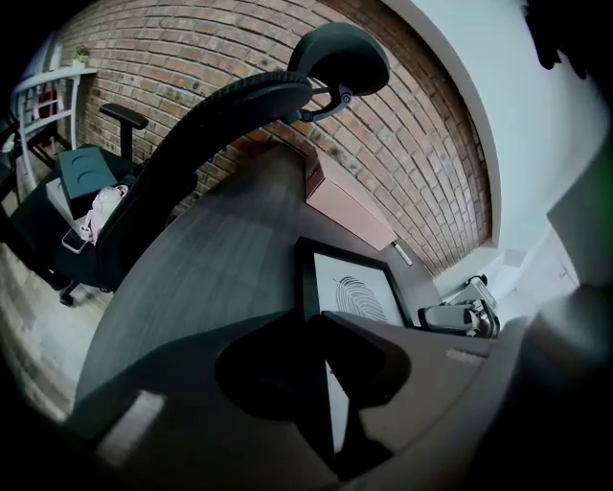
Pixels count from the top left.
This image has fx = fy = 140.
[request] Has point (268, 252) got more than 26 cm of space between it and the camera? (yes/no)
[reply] No.
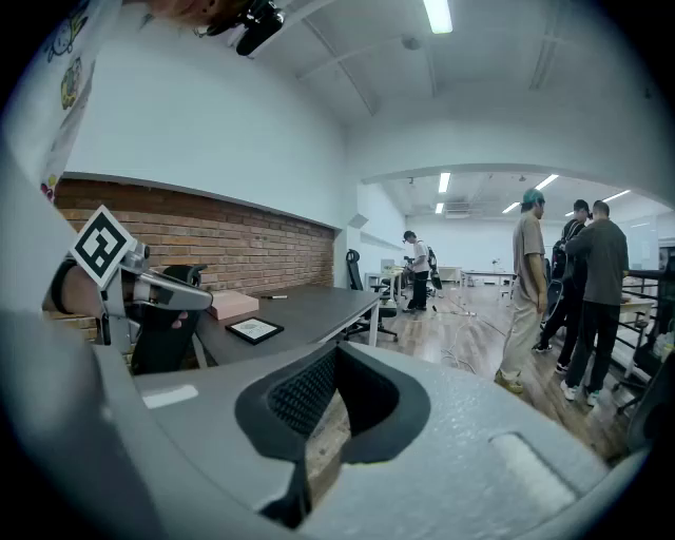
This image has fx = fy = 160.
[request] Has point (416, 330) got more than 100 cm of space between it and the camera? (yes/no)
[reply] Yes.
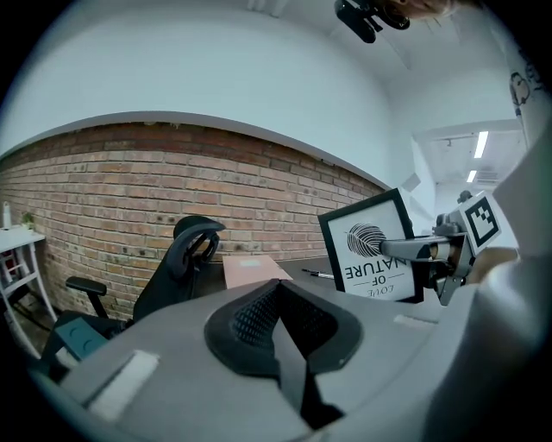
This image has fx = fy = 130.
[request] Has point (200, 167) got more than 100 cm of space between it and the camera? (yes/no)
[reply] No.
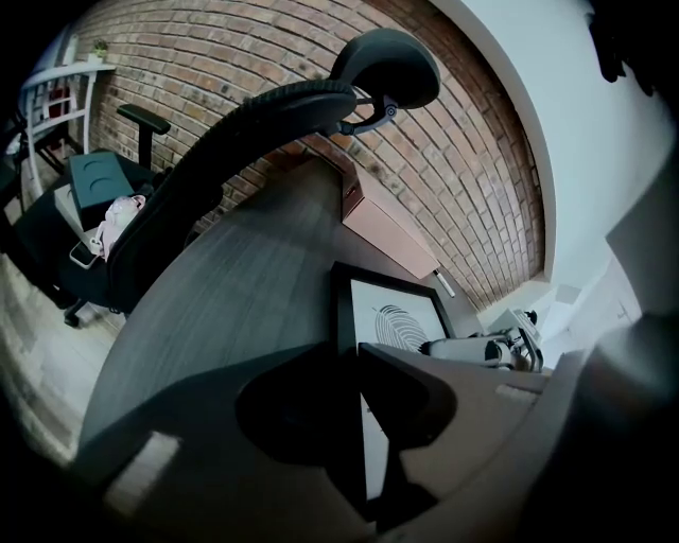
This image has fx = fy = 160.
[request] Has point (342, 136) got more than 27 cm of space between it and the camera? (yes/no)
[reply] Yes.
